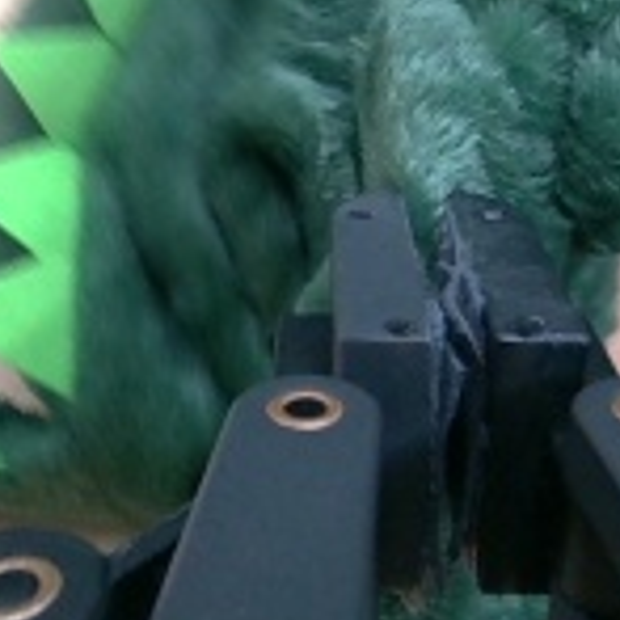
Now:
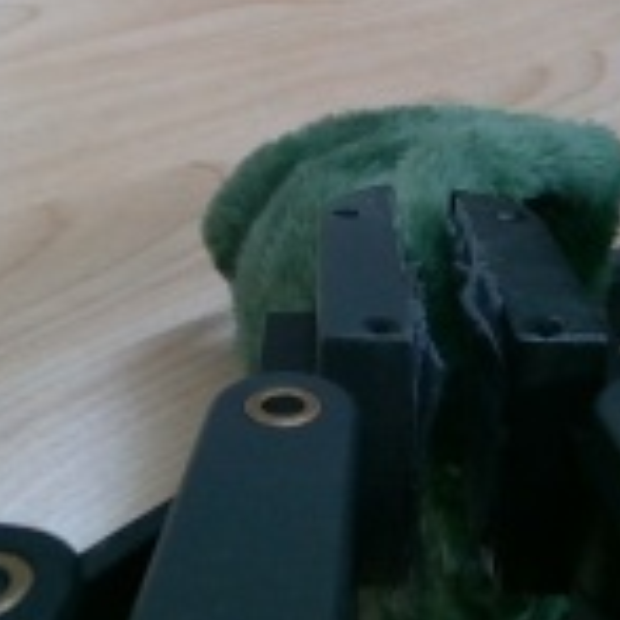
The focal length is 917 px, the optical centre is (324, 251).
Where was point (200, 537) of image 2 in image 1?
on the gripper
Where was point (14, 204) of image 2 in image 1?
out of view
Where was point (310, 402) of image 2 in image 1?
on the gripper
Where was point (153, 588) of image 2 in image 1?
on the gripper
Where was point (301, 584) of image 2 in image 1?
on the gripper
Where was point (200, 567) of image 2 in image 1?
on the gripper
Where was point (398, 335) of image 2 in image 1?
on the gripper
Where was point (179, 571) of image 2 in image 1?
on the gripper
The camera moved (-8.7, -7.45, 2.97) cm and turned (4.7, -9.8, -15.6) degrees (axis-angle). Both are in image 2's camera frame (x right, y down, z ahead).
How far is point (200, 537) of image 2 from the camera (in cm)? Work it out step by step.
Same point in image 1: it moves with the camera, so can't triangulate
Depth by eye ≈ 5.9 cm
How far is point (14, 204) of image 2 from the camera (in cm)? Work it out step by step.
Same point in image 1: out of view, so can't triangulate
Depth by eye ≈ 19.8 cm
